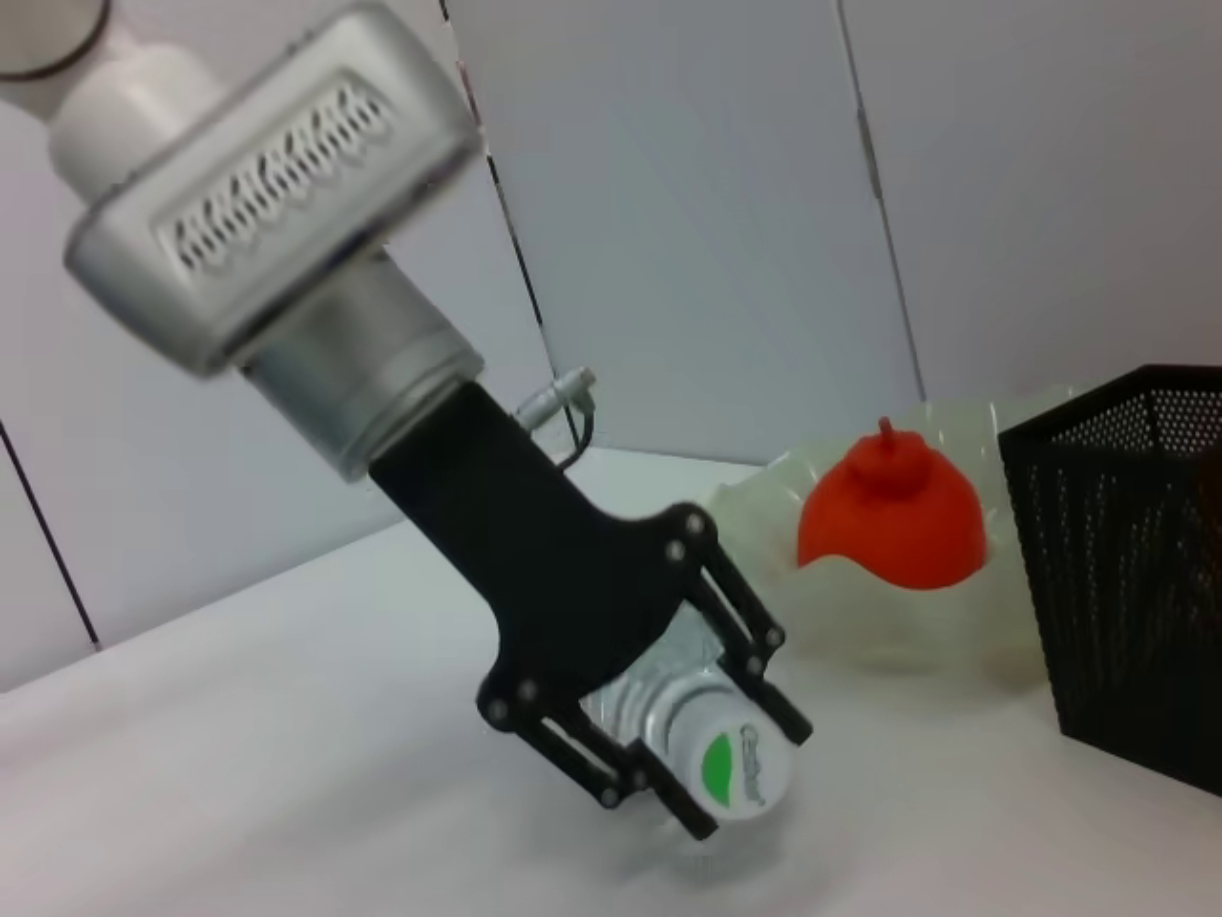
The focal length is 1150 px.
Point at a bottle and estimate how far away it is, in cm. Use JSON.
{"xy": [736, 767], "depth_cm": 34.3}
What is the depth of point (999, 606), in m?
0.443
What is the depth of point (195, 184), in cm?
28.0
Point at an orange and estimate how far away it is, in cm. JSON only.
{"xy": [888, 526], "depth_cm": 50.2}
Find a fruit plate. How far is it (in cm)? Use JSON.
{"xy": [856, 621], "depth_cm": 46.1}
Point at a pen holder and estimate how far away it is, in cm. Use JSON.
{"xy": [1146, 554], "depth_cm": 33.9}
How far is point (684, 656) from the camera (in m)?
0.356
